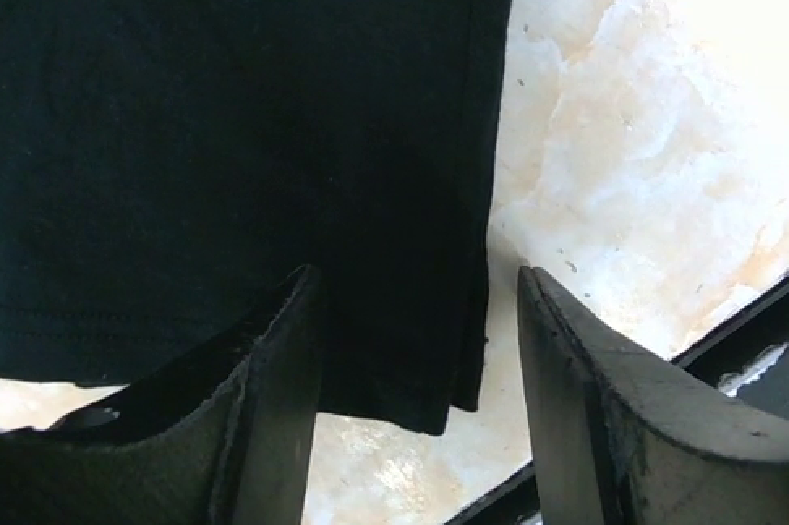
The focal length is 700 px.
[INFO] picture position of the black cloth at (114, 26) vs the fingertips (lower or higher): Higher.
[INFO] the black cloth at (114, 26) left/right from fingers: Left by 6.2 centimeters.
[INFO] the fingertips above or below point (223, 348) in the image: Above.
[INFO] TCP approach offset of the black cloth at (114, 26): 3.6 centimeters.
